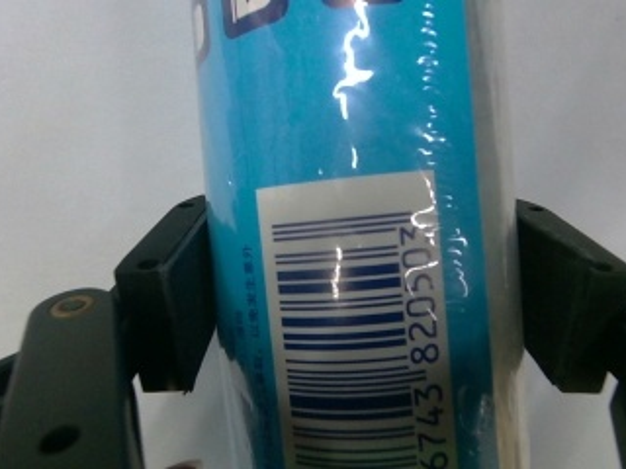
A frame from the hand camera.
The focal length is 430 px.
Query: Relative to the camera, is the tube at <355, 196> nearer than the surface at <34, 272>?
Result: Yes
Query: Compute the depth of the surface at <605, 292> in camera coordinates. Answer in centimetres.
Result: Estimated at 6.8 centimetres.
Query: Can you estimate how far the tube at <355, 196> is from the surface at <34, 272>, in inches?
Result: Somewhere around 4.0 inches.
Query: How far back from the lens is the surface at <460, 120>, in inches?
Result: Looks like 2.1 inches.
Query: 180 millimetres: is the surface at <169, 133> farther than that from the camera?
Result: No
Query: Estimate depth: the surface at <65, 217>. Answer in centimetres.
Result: Approximately 11.4 centimetres.
